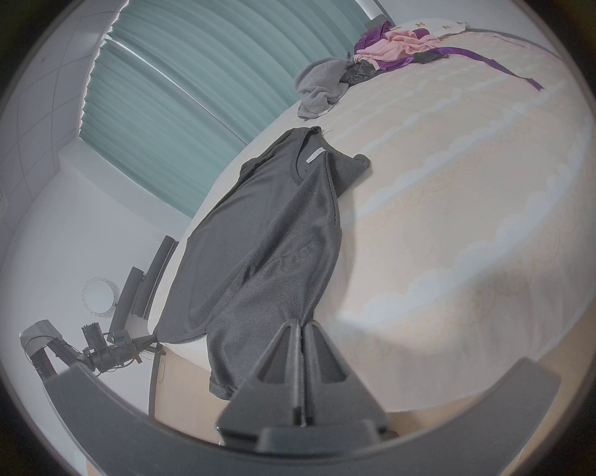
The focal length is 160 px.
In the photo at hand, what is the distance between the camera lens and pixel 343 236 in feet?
0.40

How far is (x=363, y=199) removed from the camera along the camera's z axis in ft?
0.42

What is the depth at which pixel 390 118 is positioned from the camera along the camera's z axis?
15.8cm

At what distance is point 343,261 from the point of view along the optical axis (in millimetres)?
110

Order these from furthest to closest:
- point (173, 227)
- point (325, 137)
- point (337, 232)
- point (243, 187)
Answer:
point (173, 227), point (243, 187), point (325, 137), point (337, 232)

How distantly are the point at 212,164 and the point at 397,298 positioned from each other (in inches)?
84.52

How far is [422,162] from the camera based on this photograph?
0.10 metres

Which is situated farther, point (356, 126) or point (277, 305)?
point (356, 126)

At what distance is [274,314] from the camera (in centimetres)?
11.6

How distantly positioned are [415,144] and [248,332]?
229 mm

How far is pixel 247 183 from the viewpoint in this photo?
1.242 ft

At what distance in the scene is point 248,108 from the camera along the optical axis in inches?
48.59

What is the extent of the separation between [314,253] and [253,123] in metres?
1.73

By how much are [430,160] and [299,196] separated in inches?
4.69

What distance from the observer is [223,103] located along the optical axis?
1174 millimetres

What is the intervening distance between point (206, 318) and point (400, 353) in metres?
0.23

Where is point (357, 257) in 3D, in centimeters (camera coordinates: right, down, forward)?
(4.1, 1.3, 10.5)

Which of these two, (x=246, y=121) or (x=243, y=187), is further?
(x=246, y=121)

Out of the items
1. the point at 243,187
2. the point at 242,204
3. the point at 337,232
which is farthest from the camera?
the point at 243,187

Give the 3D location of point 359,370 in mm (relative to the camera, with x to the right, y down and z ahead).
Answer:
(34, 72, 70)

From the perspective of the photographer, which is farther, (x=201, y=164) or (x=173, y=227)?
(x=173, y=227)

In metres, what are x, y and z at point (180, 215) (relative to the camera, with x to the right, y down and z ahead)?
(-1.957, -0.384, 2.320)

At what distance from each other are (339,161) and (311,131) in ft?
0.54
